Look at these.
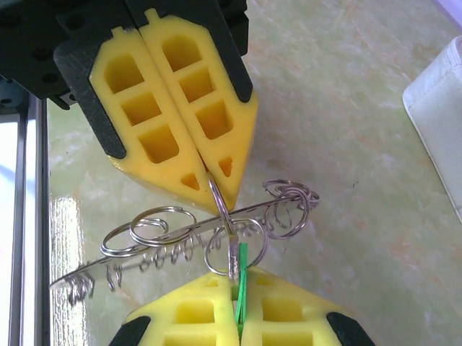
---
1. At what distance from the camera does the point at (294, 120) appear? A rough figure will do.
371 millimetres
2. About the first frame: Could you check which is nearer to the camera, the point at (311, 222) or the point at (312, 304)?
The point at (312, 304)
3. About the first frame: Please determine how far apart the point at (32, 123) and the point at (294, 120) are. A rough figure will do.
312 millimetres
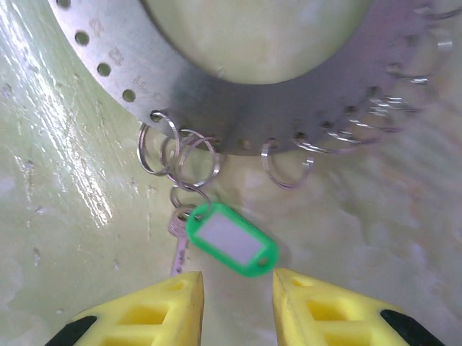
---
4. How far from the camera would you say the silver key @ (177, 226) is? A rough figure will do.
122 millimetres
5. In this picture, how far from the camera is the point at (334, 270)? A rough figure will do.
142 millimetres
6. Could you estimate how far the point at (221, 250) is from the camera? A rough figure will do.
128 millimetres
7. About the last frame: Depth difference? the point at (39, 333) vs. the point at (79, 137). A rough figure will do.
23 millimetres
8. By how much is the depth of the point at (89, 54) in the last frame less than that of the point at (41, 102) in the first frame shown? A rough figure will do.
231 millimetres
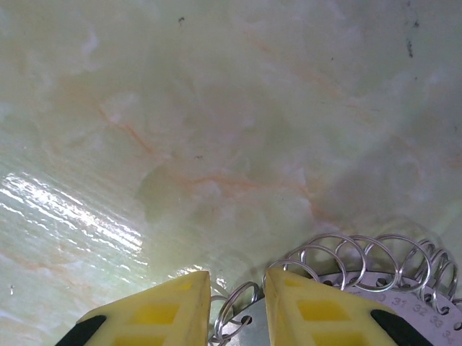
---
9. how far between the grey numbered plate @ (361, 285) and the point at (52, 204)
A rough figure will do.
122 millimetres
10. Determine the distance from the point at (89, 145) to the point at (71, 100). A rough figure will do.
15 millimetres
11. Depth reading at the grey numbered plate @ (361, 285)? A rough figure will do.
116 millimetres
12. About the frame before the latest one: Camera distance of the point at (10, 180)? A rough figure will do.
105 millimetres
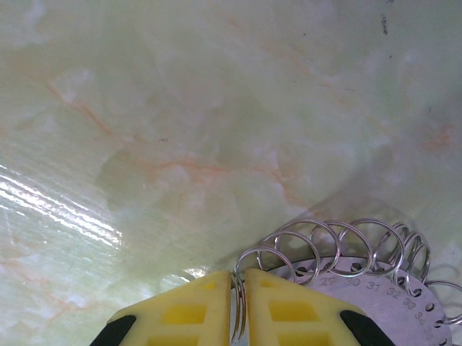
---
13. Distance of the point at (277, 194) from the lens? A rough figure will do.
102 millimetres
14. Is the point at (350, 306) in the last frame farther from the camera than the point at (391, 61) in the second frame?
No
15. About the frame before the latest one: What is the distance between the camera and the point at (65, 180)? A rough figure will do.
93 millimetres
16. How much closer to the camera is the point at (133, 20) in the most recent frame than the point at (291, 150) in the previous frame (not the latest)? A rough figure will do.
20 millimetres
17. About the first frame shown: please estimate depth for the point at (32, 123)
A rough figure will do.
314 millimetres
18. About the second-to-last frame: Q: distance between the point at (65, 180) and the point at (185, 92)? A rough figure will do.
50 millimetres
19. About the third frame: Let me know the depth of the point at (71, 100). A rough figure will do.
88 millimetres
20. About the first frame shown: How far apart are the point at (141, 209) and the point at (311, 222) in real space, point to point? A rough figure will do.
182 millimetres
